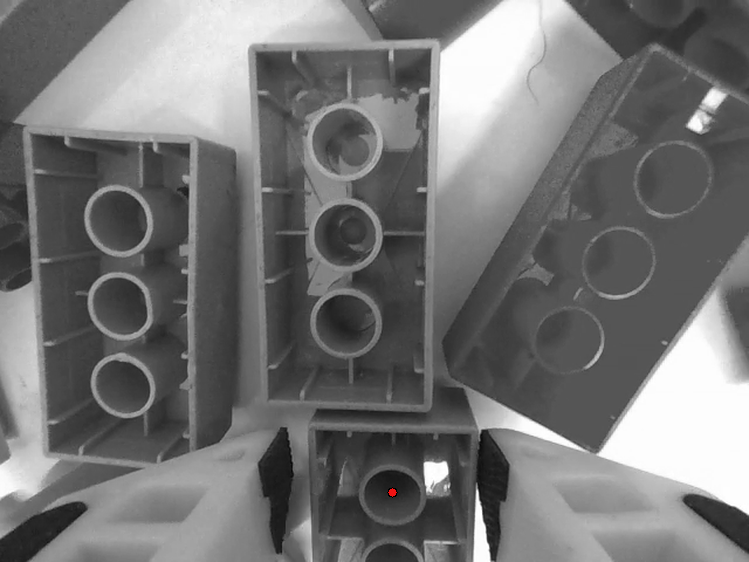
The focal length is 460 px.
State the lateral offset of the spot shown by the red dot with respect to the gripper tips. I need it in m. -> 0.002 to the right
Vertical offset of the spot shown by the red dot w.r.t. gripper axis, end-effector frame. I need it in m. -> 0.008 down
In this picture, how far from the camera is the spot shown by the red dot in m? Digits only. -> 0.094
